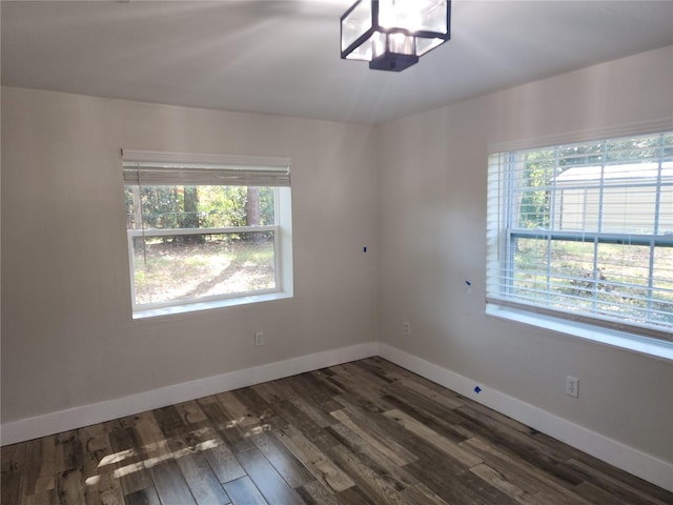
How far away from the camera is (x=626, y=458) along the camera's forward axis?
2.37 m

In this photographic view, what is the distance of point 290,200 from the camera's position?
3.68 meters

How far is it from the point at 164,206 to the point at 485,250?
8.00 feet

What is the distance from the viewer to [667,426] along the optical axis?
2.22 metres

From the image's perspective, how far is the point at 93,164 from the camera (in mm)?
2877

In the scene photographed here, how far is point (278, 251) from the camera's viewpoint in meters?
3.85

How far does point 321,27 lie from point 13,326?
2.61 meters

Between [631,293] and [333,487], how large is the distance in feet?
6.50

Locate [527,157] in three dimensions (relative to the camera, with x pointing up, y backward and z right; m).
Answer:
(0.65, -2.89, 1.29)

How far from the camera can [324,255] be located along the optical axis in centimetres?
389

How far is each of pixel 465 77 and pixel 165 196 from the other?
229 centimetres

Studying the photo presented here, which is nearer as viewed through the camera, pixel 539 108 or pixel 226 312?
pixel 539 108

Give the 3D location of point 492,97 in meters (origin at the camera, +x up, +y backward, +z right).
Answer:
(1.09, -2.99, 1.10)

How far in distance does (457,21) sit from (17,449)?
3.44 meters

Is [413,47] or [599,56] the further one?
[599,56]

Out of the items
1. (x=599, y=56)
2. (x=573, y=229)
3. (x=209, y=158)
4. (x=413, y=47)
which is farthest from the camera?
(x=209, y=158)

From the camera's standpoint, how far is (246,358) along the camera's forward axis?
3561 mm

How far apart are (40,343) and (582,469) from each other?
11.1 ft

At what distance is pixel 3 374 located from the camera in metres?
2.71

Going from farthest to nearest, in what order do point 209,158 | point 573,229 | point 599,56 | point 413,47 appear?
point 209,158 > point 573,229 > point 599,56 > point 413,47

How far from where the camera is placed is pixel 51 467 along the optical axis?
2484 millimetres

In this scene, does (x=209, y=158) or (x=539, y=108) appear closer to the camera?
(x=539, y=108)

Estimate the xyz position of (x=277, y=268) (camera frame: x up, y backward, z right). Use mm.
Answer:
(-148, -3861, -538)
